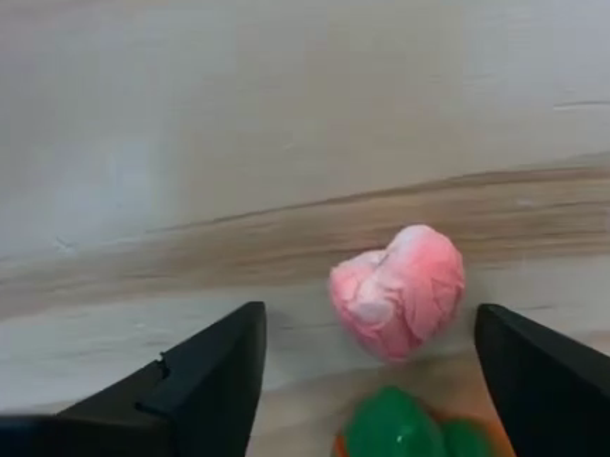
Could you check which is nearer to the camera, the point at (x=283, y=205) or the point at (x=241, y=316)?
The point at (x=241, y=316)
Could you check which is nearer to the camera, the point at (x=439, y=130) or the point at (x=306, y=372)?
The point at (x=439, y=130)
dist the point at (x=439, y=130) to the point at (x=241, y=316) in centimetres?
6.1 centimeters
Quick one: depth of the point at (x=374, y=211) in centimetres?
11.3 centimeters
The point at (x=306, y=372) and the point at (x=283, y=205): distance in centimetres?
4.9 centimeters
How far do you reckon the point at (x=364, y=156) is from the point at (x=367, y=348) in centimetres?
4.6 centimeters
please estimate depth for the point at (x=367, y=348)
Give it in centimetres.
9.6 centimeters
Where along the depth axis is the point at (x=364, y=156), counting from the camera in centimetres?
11.1 centimeters
